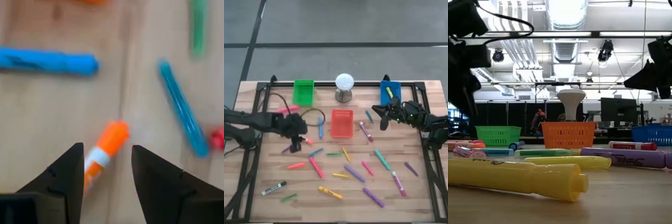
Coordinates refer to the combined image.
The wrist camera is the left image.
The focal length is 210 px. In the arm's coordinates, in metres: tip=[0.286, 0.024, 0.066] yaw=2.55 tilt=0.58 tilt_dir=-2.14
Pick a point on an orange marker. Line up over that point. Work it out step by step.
Orange marker: pixel (102, 153)
Spot straight below the gripper: (106, 156)
Error right in the image ≈ -0.003 m
Error up in the image ≈ 0.003 m
Image right, in the arm's axes = (cos(yaw), sin(yaw)) = (cos(2.55), sin(2.55)) = (-0.830, 0.558)
Image up, in the arm's axes = (-sin(yaw), cos(yaw)) = (-0.558, -0.830)
Move = error right * image right + error up * image up = -0.003 * (-0.830, 0.558) + 0.003 * (-0.558, -0.830) = (0.001, -0.004) m
New position = tip + move = (0.286, 0.024) + (0.001, -0.004) = (0.287, 0.020) m
Length of the move = sqrt(0.001^2 + (-0.004)^2) = 0.004 m
Lined up already (within 0.02 m)? 0.004 < 0.02, so yes
